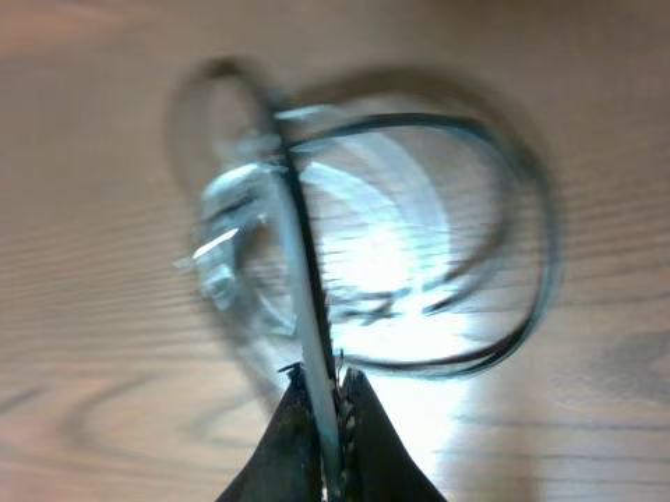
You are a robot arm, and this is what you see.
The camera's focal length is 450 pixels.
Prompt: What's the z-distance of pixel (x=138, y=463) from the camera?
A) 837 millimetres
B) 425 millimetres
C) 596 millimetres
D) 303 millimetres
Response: D

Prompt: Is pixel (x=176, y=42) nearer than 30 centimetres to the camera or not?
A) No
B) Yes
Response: B

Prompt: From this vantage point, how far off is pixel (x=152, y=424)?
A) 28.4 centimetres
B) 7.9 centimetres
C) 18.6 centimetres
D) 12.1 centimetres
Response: A

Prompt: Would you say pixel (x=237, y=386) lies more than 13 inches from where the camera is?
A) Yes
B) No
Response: B

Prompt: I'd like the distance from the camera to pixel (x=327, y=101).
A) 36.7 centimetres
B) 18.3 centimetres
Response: B

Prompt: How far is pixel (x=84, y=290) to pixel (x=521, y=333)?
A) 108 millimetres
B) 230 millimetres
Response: B

